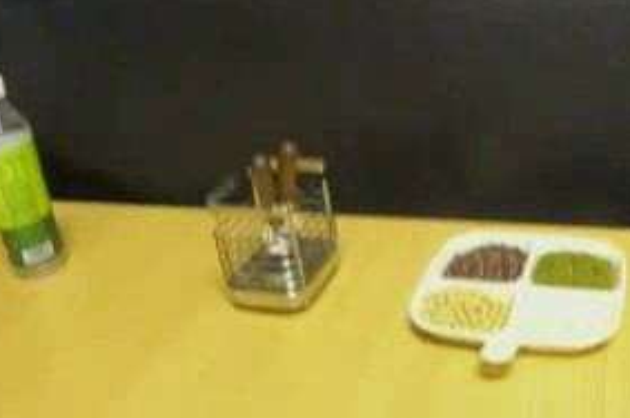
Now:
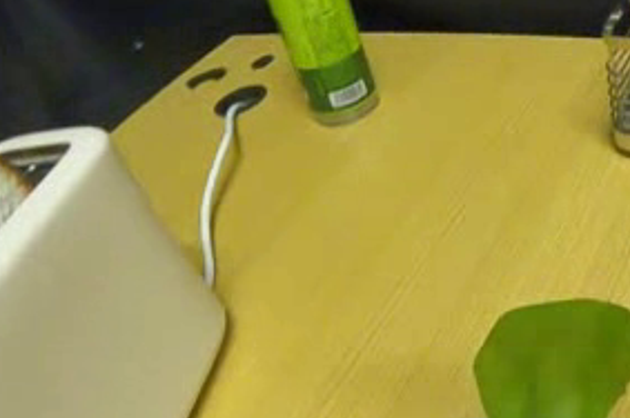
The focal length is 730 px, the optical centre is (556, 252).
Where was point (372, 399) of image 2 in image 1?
out of view
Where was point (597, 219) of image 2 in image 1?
[203, 357]
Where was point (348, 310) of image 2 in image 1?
out of view
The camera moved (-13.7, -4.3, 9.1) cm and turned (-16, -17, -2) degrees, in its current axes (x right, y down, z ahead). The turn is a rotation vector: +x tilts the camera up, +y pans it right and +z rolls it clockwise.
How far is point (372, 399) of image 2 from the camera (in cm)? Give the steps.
Match in image 1: out of view, so can't triangulate
Depth ≈ 35.6 cm
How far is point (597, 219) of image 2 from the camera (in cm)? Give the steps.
Match in image 1: (203, 357)
Lens distortion: too large to triangulate
Depth ≈ 45.1 cm
